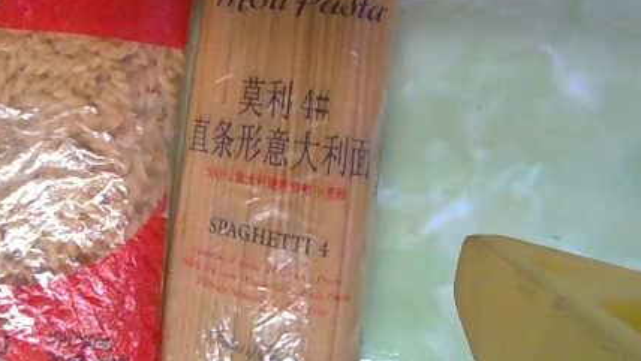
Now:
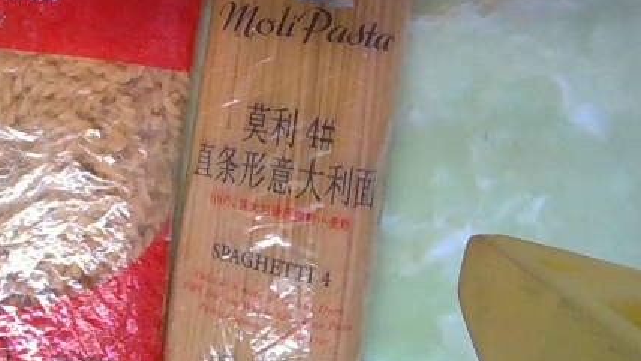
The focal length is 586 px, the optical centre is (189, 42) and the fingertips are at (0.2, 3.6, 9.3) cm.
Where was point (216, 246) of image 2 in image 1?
[213, 221]
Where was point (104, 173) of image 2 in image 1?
[99, 149]
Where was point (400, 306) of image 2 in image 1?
[398, 278]
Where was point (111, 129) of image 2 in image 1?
[106, 106]
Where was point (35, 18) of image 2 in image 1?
out of view
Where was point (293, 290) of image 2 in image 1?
[291, 262]
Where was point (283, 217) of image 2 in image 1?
[280, 189]
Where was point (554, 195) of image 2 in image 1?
[549, 164]
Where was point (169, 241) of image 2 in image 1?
[167, 218]
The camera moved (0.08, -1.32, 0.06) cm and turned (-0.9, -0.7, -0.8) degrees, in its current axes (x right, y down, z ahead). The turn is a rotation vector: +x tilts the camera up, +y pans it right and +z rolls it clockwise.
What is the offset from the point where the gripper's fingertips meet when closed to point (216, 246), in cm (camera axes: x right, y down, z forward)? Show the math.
Match in image 1: (213, 221)
Lens distortion: small
With the camera's turn undone = (213, 221) rotated by (0.9, 0.7, 0.8) degrees = (218, 211)
Parallax in y = 211 - 246 = -35 px
Pixels from centre = 211 - 42 = 169 px
Depth = (focal length * move down - pixels from centre * move ahead) / parallax = (586 * (-1.32) - 169 * 0.06) / (-35) = (-773.52 - 10.14) / (-35) = -783.66 / (-35) = 22.4 cm
Right of the camera = (x - centre x) * depth / focal length = (216 - 189) * 22.4 / 586 = 1.0 cm
Down from the camera = (y - centre y) * depth / focal length = (246 - 42) * 22.4 / 586 = 7.8 cm
Offset = (right, down, depth) - fingertips = (1.0, 7.8, 22.4) - (0.2, 3.6, 9.3) = (0.8, 4.2, 13.1) cm
Between the fingers? no
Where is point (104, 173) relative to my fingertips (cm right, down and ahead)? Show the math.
Match in image 1: (99, 149)
Lens distortion: small
With the camera's turn undone = (99, 149) rotated by (0.9, 0.7, 0.8) degrees = (105, 138)
Parallax in y = 138 - 173 = -35 px
Pixels from centre = 138 - 42 = 96 px
Depth = (focal length * move down - pixels from centre * move ahead) / parallax = (586 * (-1.32) - 96 * 0.06) / (-35) = (-773.52 - 5.76) / (-35) = -779.28 / (-35) = 22.3 cm
Right of the camera = (x - centre x) * depth / focal length = (104 - 189) * 22.3 / 586 = -3.2 cm
Down from the camera = (y - centre y) * depth / focal length = (173 - 42) * 22.3 / 586 = 5.0 cm
Offset = (right, down, depth) - fingertips = (-3.2, 5.0, 22.3) - (0.2, 3.6, 9.3) = (-3.4, 1.4, 13.0) cm
Between the fingers? no
